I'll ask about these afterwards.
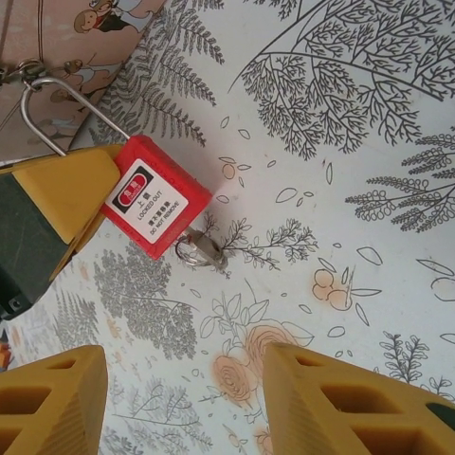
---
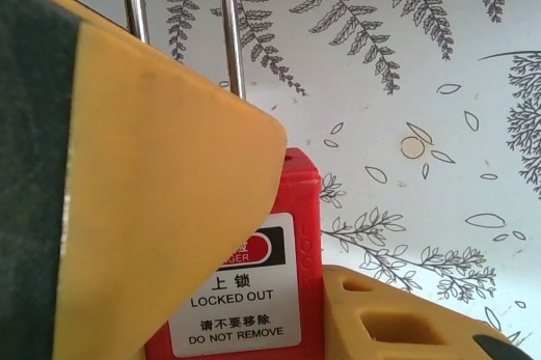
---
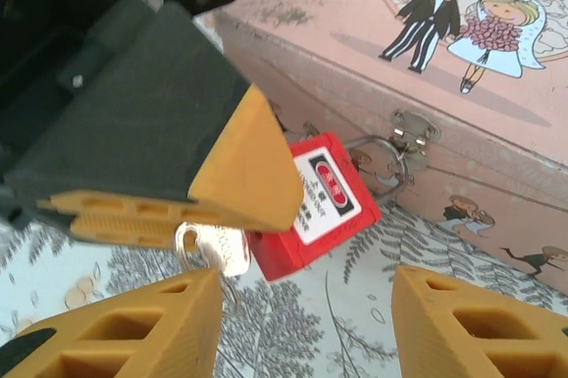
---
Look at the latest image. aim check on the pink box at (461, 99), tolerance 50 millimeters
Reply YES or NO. NO
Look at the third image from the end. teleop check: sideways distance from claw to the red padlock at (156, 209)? 12 millimeters to the left
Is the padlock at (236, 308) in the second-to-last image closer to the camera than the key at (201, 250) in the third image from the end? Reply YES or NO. YES
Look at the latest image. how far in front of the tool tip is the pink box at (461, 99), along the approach 91 millimeters
